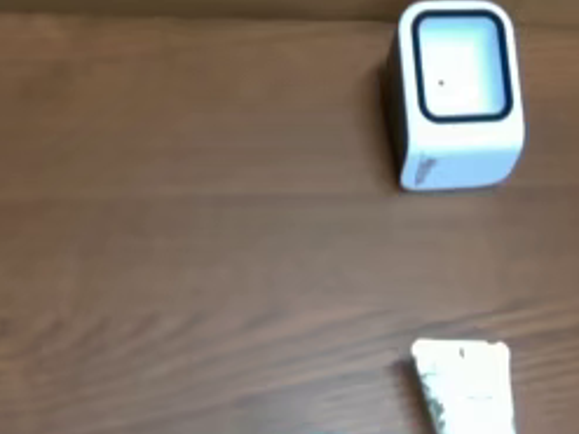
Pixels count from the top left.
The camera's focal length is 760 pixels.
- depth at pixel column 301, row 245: 0.560 m
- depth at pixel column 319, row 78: 0.624 m
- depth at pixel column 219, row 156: 0.585 m
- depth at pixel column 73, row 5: 0.625 m
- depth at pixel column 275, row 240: 0.560 m
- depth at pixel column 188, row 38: 0.628 m
